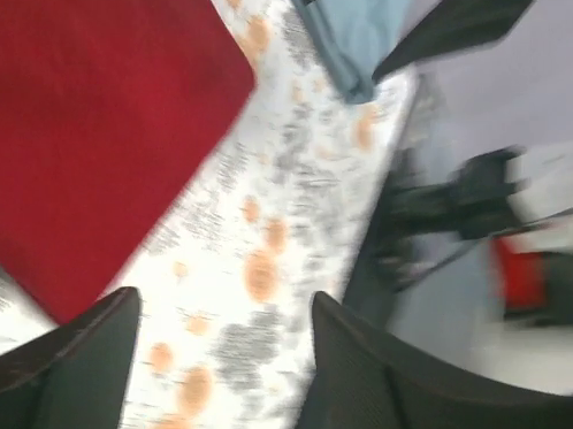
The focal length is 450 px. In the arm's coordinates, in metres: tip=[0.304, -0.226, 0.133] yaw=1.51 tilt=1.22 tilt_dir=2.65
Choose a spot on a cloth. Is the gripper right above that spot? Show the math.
Cloth: pixel (52, 101)
Going straight down, the gripper lands at: (51, 302)
Offset right in the image ≈ -0.009 m
Offset up in the image ≈ 0.101 m
Image right, in the arm's axes = (cos(yaw), sin(yaw)) = (cos(1.51), sin(1.51)) = (0.061, 0.998)
Image up, in the arm's axes = (-sin(yaw), cos(yaw)) = (-0.998, 0.061)
Move = offset right * image right + offset up * image up = -0.009 * (0.061, 0.998) + 0.101 * (-0.998, 0.061) = (-0.101, -0.003) m
Target = tip + move = (0.304, -0.226) + (-0.101, -0.003) = (0.203, -0.229) m
Distance to move = sqrt((-0.101)^2 + (-0.003)^2) = 0.101 m
Lined up (within 0.02 m)? 0.101 >= 0.02, so no
